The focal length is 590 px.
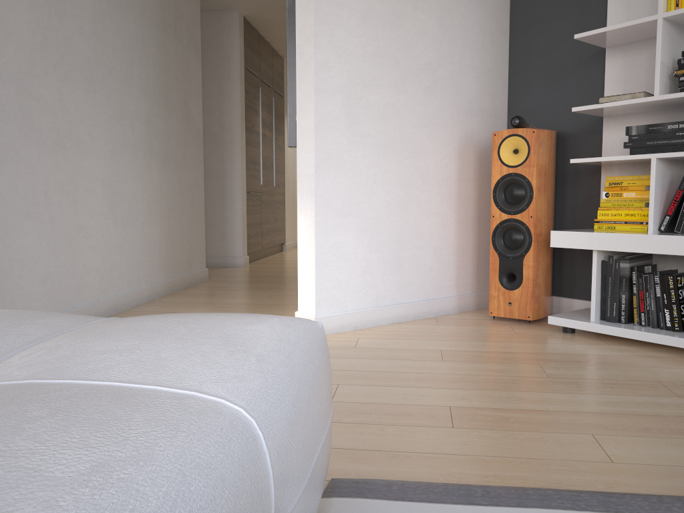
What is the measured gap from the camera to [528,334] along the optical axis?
2868 millimetres

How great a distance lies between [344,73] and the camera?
284 cm

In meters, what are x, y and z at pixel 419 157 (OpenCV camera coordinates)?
(0.41, -0.53, 3.18)

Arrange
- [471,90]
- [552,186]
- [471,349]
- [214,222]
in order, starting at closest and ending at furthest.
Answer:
[471,349]
[552,186]
[471,90]
[214,222]

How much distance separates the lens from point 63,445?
0.50 metres

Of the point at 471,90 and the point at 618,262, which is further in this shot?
the point at 471,90

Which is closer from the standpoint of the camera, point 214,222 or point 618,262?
point 618,262

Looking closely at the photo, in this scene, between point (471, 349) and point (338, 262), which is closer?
point (471, 349)

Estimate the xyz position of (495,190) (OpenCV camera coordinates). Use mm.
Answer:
(813, -349, 3142)

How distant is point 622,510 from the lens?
1198mm

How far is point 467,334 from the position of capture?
2.87m

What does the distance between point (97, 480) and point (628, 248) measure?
2580 mm

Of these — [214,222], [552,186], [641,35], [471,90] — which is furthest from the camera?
[214,222]

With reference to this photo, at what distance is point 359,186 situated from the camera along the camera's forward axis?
294 cm

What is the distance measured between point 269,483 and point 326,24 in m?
2.48

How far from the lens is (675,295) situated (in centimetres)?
254

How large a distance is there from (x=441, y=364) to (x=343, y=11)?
1699mm

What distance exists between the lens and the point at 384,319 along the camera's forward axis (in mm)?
3086

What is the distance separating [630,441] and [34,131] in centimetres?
267

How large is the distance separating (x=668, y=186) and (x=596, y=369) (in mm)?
1028

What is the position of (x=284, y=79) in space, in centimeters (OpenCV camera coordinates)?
(-75, -229, 769)

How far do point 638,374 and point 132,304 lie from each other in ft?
9.12

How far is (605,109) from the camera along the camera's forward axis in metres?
2.87
